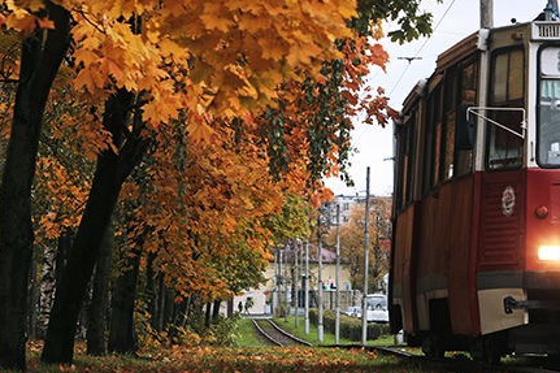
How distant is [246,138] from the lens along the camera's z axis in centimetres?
2542

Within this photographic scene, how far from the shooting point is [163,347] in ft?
132

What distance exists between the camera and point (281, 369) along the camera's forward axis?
62.7 ft

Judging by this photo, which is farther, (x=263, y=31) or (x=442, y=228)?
(x=442, y=228)

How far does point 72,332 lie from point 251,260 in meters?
26.0

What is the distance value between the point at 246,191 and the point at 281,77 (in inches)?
729

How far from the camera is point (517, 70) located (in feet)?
53.2

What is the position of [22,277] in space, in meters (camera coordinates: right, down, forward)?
(-3.08, 1.09, 18.24)

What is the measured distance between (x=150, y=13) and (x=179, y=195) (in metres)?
8.71

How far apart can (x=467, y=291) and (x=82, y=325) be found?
4269cm

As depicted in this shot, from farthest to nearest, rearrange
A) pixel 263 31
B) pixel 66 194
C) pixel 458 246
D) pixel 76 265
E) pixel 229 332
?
1. pixel 229 332
2. pixel 66 194
3. pixel 76 265
4. pixel 458 246
5. pixel 263 31

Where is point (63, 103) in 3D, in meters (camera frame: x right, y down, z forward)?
(-3.26, -1.25, 22.73)

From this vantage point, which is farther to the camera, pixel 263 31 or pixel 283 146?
pixel 283 146

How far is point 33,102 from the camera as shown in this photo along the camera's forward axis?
1715 centimetres

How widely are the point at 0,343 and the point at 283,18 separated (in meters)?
9.61

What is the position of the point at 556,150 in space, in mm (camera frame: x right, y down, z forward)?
(2968, -388, 16048)

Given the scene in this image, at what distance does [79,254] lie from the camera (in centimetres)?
2044

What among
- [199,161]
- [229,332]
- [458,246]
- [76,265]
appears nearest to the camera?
[458,246]

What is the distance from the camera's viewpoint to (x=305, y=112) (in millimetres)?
19916

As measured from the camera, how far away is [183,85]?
1632 cm

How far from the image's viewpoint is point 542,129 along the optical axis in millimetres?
16060

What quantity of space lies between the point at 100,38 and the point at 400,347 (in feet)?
88.9

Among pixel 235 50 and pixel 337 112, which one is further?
pixel 337 112
